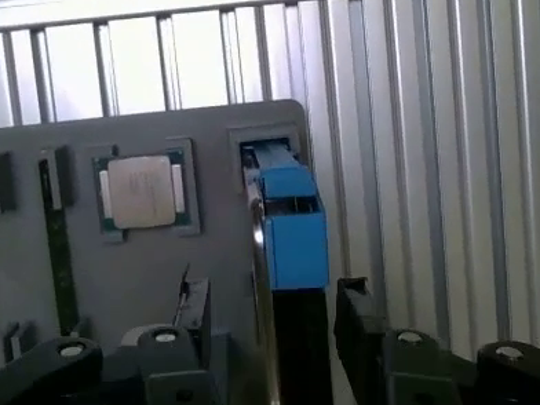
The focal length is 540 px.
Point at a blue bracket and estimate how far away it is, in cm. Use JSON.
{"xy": [294, 225], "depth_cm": 18.3}
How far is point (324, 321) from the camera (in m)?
0.191
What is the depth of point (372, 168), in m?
0.344
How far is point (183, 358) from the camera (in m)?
0.095
